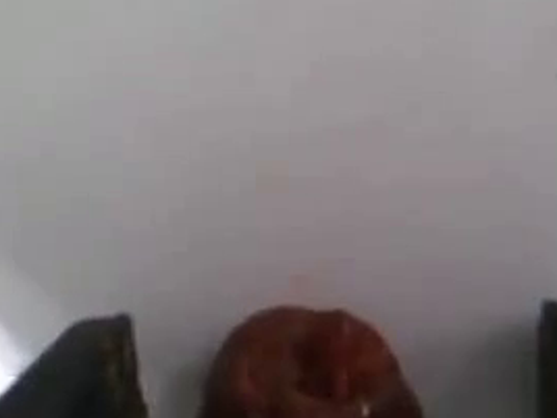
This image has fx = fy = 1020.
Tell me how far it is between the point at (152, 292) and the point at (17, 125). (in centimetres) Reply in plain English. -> Just about 2.7 cm.
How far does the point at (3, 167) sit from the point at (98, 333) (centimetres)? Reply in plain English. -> Roughly 2.9 cm.
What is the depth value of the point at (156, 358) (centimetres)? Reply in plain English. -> Around 13.5 cm.
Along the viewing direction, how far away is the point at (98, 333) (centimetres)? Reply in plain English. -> 11.3 cm or so.
